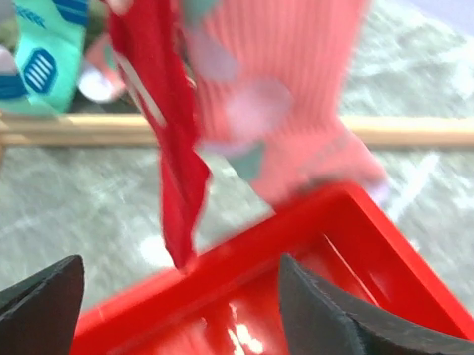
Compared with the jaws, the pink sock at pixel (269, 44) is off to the right.
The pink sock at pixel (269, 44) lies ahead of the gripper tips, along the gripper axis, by 4 inches.
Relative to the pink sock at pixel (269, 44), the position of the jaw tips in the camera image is lower.
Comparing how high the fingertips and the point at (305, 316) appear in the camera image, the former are higher.
